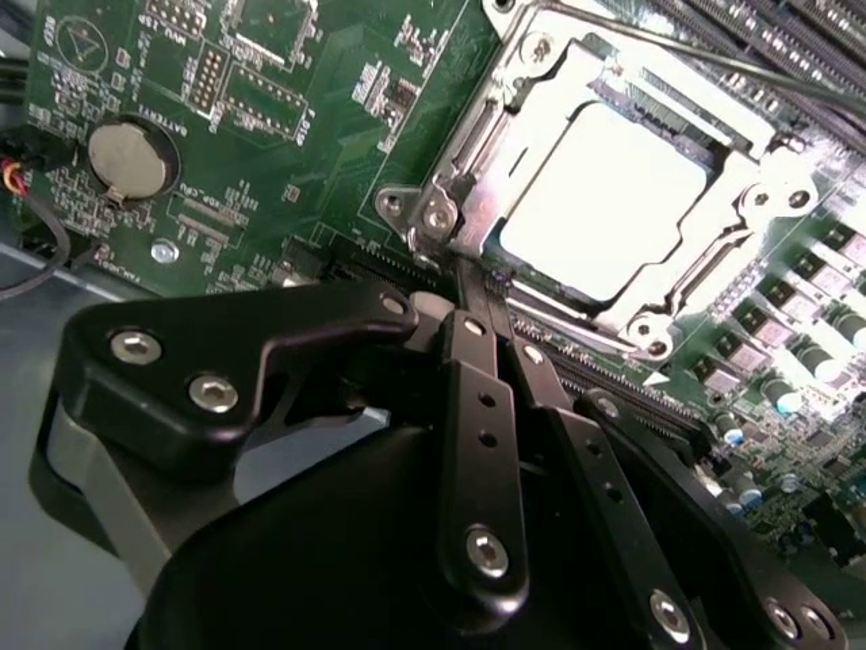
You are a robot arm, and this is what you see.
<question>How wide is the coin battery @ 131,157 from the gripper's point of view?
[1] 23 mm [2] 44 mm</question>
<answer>[1] 23 mm</answer>
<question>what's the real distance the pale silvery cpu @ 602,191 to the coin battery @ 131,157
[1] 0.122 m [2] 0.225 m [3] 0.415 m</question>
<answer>[1] 0.122 m</answer>
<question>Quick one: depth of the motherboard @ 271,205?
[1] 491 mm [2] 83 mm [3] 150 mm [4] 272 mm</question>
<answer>[3] 150 mm</answer>
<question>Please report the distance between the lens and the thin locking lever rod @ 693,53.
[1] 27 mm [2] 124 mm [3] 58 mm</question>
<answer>[2] 124 mm</answer>
